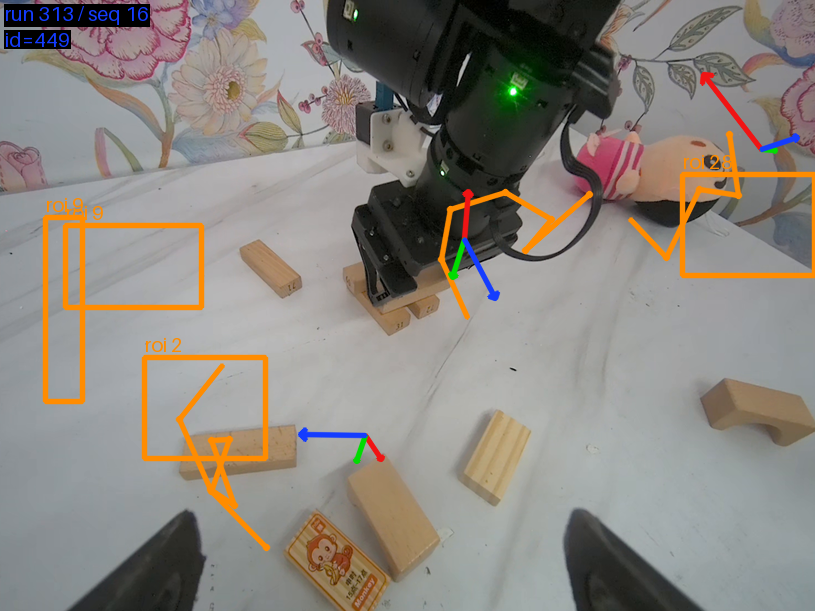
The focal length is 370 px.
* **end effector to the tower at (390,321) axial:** 245 mm
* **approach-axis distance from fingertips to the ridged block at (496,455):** 137 mm
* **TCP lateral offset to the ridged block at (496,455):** right by 83 mm
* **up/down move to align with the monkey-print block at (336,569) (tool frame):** down by 130 mm
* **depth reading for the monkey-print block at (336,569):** 215 mm
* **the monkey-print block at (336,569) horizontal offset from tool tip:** left by 26 mm
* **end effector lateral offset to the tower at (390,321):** right by 9 mm
